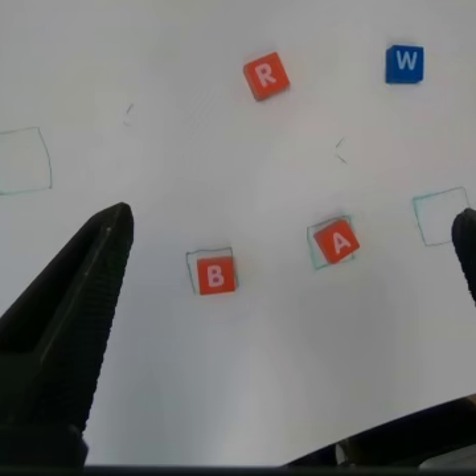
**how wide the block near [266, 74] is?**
1.3 in.

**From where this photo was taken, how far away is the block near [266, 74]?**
14.1 in.

